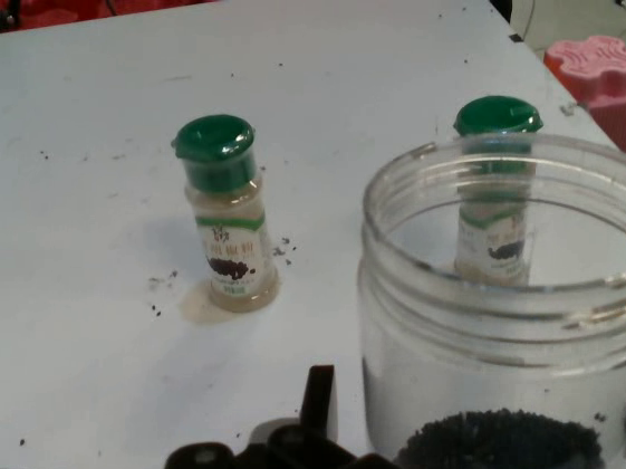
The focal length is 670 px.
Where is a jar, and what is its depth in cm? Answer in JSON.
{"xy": [214, 145], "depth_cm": 30.9}
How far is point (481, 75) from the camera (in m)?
0.547
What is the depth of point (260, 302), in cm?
37.1
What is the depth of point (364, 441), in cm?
30.5
